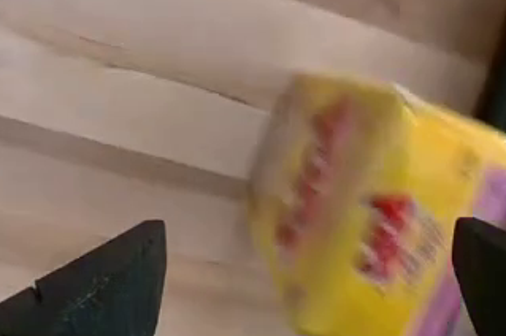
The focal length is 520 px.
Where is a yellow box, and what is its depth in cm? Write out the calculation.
Position in the image: (378, 165)
Edge pixels: (317, 335), (421, 102)
Span in pixels = sqrt((421 - 317)^2 + (335 - 102)^2) = 255 px
Physical span ≈ 6.8 cm
Distance from the camera = focal length * physical span / span in pixels = 520 * 6.8 / 255 = 13.9 cm
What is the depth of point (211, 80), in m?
0.240
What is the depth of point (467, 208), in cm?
13.7
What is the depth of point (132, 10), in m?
0.228
